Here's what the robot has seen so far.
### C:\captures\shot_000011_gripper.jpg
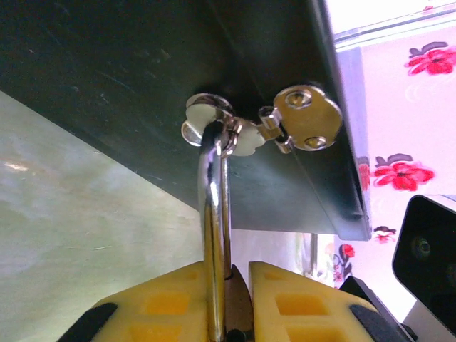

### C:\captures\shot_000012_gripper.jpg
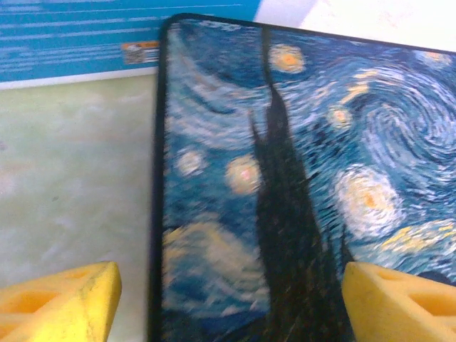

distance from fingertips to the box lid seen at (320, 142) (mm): 64
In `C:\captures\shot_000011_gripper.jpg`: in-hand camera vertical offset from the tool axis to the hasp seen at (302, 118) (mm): up by 52
